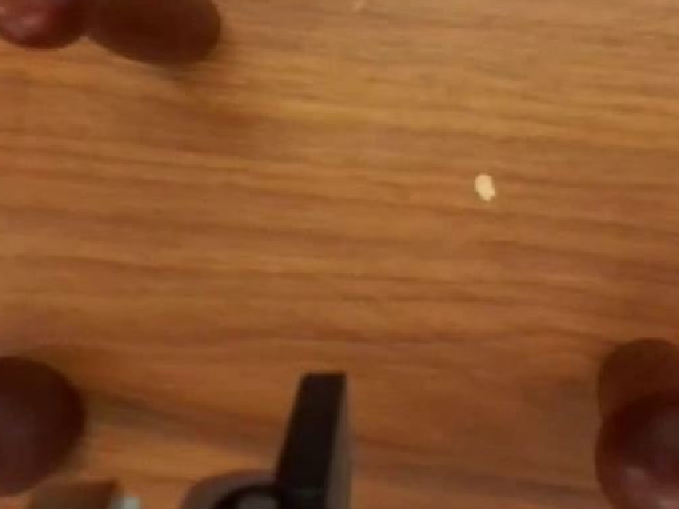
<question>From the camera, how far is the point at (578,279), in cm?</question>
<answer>21.8 cm</answer>
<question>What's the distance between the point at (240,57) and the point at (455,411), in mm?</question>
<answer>95 mm</answer>
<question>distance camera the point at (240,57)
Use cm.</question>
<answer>23.0 cm</answer>
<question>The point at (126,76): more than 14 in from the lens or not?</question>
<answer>Nope</answer>
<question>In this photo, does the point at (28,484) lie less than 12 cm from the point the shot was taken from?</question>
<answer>Nope</answer>
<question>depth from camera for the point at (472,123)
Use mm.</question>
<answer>220 mm</answer>
